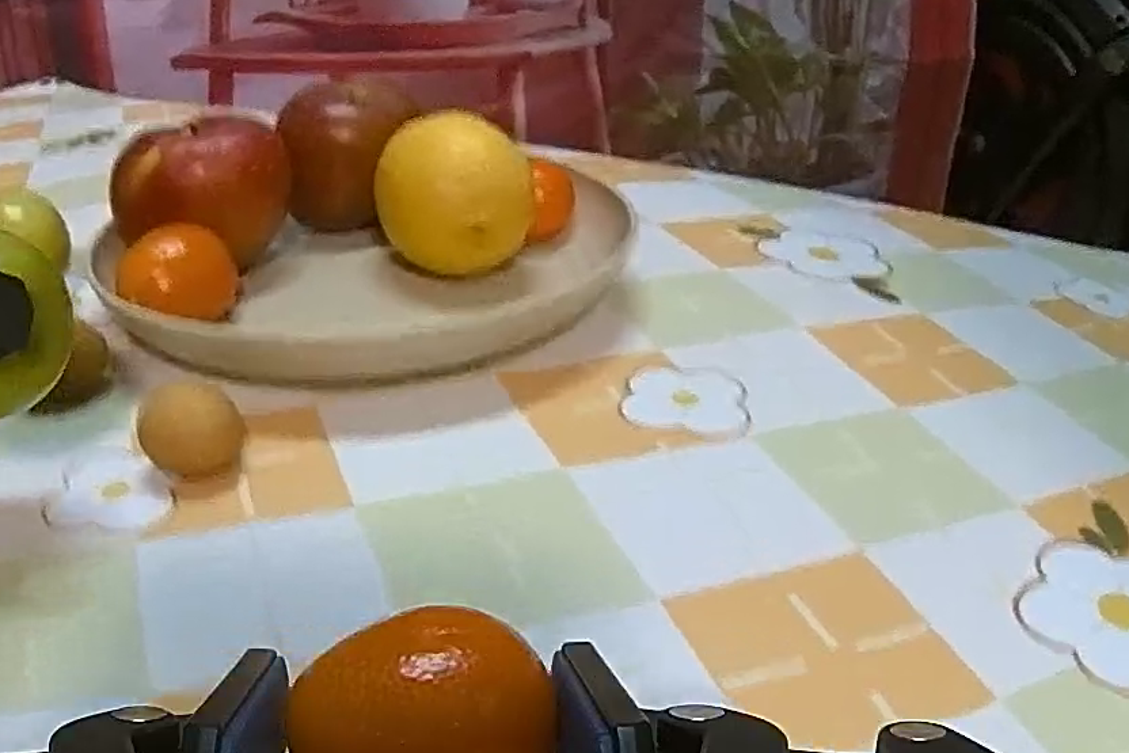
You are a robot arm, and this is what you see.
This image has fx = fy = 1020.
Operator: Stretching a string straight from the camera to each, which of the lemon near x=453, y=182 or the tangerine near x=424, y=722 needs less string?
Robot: the tangerine
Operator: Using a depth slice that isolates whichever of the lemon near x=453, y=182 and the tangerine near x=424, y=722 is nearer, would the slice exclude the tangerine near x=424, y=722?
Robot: no
